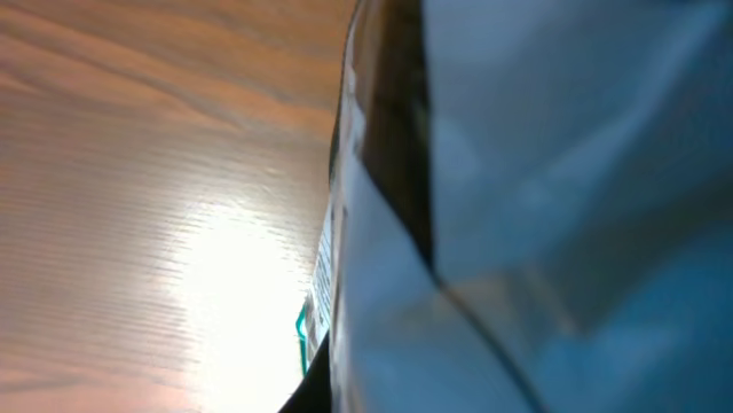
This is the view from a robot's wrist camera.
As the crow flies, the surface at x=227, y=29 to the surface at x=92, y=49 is 7.1 centimetres.
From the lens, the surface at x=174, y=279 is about 22.7 centimetres away.
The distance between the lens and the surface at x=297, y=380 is 25.1 centimetres.
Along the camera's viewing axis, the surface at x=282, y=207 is 21.7 centimetres out.
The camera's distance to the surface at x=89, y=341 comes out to 23.6 centimetres.
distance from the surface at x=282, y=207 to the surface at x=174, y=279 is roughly 8.2 centimetres
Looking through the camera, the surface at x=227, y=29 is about 19.0 centimetres away.
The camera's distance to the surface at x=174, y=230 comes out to 21.8 centimetres.
